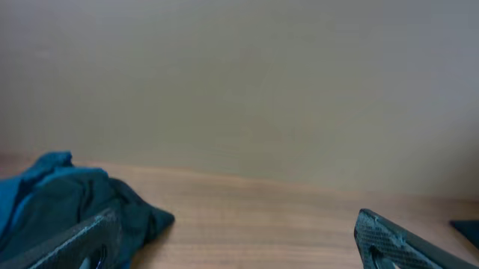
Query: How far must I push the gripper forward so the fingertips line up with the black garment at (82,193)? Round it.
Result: Around 22 cm forward.
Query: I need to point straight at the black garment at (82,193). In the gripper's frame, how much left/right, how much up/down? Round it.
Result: Move the gripper 24 cm left and 17 cm down.
